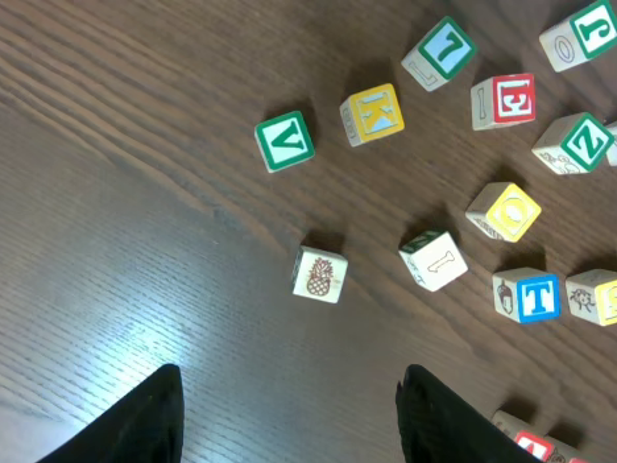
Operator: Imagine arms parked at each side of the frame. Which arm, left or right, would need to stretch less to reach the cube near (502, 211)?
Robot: Right.
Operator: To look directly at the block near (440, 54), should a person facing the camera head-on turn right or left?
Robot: Left.
